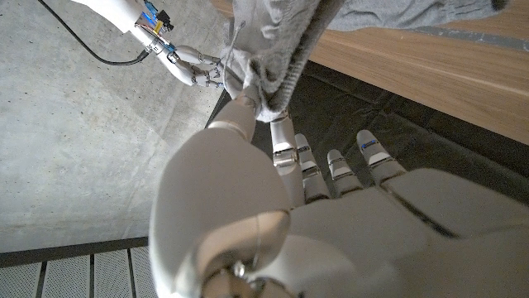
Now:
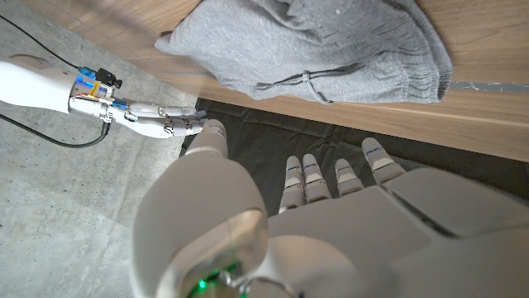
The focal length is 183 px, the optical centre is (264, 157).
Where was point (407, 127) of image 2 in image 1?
[483, 108]
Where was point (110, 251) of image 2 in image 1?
[154, 160]
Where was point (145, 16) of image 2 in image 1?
out of view
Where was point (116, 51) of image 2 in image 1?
out of view
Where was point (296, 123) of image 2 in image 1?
[347, 83]
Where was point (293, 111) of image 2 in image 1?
[348, 67]
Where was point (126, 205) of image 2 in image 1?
[171, 126]
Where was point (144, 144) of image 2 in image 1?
hidden
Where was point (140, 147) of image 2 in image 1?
hidden
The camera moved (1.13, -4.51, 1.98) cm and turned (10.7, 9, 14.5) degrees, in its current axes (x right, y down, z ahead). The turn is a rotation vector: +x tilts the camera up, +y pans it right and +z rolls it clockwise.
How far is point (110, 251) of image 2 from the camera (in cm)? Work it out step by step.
Match in image 1: (154, 160)
Lens distortion: small, but non-square pixels can throw off triangulation
Estimated depth ≈ 102.5 cm
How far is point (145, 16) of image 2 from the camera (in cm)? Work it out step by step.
Match in image 1: out of view, so can't triangulate
Estimated depth ≈ 37.9 cm
